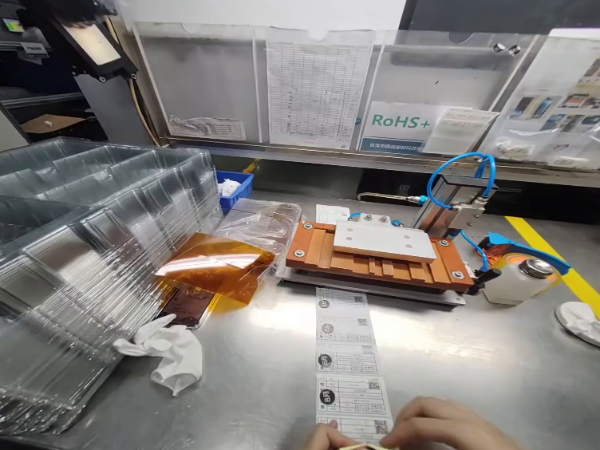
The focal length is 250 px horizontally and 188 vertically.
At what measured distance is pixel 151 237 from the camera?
0.357m

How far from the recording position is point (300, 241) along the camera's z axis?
46.4cm

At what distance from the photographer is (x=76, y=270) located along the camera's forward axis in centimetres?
25.9

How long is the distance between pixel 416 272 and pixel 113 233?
1.444 ft

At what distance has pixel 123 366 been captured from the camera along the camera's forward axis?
0.354 metres

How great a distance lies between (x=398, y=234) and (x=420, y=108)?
1.235 ft

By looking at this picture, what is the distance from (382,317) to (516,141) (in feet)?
1.894

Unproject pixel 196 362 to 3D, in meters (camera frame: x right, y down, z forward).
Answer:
(-0.140, 0.247, 0.352)

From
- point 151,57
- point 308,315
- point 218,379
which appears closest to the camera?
point 218,379

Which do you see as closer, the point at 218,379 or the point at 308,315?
the point at 218,379

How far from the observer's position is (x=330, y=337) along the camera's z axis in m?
0.403

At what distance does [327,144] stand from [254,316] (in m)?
0.535

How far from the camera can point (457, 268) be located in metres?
0.426

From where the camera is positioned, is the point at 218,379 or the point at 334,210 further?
the point at 334,210

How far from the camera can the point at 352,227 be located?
0.469 m

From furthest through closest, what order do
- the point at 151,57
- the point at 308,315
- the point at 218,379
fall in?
the point at 151,57, the point at 308,315, the point at 218,379

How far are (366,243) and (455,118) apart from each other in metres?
0.412

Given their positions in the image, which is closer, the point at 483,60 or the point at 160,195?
the point at 160,195

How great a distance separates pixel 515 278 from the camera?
430 mm

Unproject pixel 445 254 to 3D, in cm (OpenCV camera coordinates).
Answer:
(26.1, 7.0, 45.5)

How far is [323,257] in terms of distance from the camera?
43.8cm

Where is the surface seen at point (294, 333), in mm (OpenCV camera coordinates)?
(-8, 226, 405)

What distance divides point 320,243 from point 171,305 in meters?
0.296
